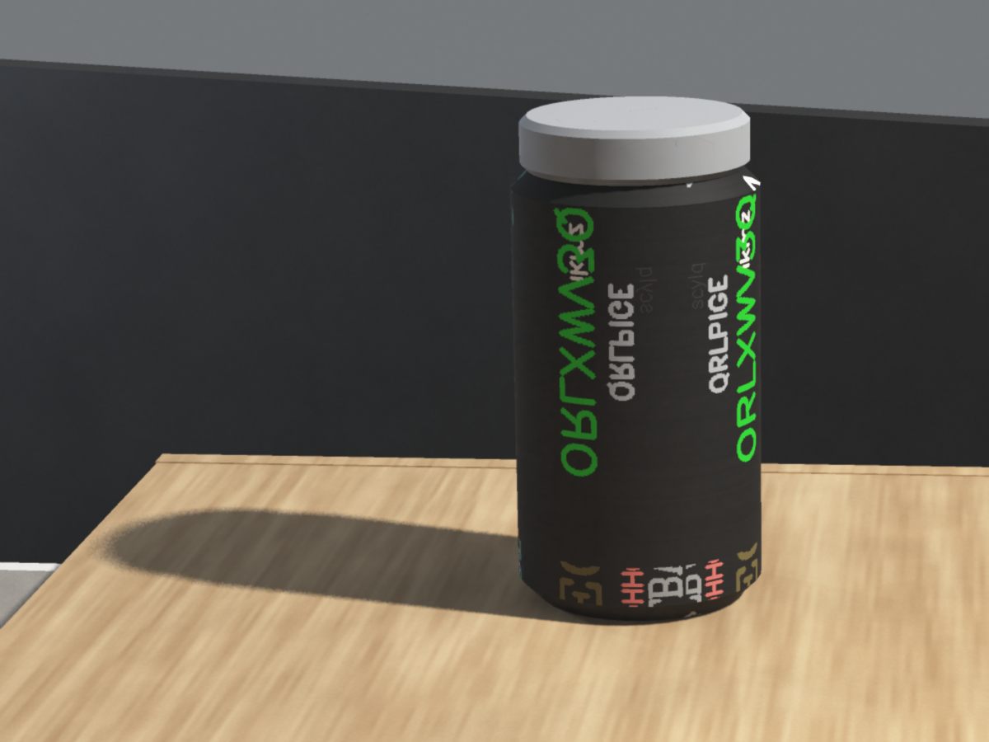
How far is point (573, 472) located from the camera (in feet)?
2.812

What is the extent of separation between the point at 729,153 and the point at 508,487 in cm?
19.3

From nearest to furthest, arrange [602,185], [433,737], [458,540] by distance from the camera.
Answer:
[433,737] → [602,185] → [458,540]

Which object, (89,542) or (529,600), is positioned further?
(89,542)

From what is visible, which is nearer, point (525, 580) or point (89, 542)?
point (525, 580)

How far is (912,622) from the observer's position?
33.87 inches

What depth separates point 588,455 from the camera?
853mm

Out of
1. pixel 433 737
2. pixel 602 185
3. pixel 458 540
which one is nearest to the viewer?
pixel 433 737

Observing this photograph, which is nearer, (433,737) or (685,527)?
(433,737)

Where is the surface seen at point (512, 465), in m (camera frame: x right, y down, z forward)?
(0.006, 0.031, 1.027)

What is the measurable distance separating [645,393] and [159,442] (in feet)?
2.405

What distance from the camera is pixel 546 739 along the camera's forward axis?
77.9 centimetres

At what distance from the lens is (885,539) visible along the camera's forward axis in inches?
36.90

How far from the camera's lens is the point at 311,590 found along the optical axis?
901 millimetres

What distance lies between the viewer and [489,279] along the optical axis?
1434mm

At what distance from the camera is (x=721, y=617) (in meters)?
0.869

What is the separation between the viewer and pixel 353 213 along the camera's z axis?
4.800 ft

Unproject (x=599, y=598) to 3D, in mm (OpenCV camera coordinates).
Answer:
(29, 62, 862)

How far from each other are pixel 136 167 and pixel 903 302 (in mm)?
400

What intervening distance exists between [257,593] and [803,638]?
161 millimetres

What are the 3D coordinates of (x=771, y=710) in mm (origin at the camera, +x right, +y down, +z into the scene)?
(70, 86, 795)

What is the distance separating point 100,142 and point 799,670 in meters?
0.777

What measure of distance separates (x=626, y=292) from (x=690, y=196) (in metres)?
0.031
